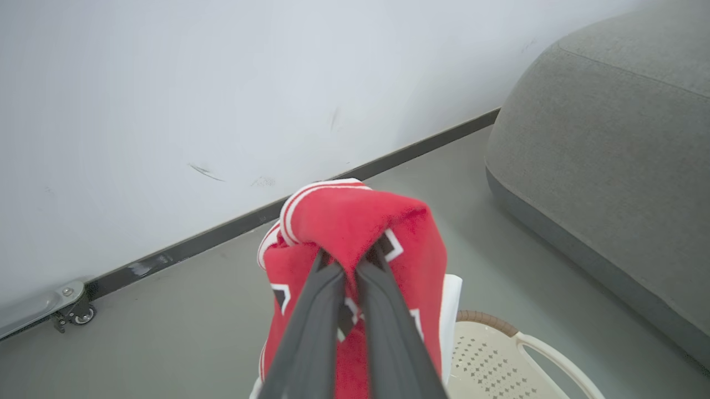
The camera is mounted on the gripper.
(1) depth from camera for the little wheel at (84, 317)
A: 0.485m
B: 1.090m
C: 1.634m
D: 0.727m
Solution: A: 0.485m
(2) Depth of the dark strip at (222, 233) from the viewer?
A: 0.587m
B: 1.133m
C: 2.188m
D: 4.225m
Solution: A: 0.587m
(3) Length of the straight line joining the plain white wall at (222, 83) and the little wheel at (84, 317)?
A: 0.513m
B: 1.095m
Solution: A: 0.513m
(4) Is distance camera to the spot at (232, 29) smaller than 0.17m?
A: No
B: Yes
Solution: A: No
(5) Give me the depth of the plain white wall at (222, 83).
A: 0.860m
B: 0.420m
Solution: B: 0.420m
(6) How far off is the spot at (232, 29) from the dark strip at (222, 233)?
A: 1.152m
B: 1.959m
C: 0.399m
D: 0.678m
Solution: C: 0.399m
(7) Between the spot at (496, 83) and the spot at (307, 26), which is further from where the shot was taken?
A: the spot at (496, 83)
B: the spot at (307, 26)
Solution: A: the spot at (496, 83)
